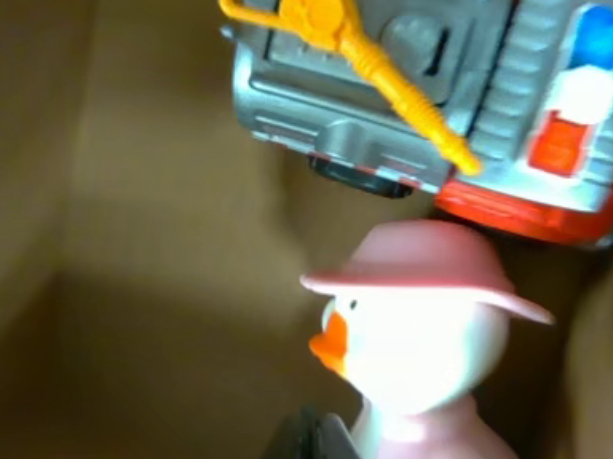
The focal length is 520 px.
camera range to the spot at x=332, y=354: 14 cm
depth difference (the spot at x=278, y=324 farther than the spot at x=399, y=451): 5 cm
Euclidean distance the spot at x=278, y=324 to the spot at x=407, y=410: 7 cm
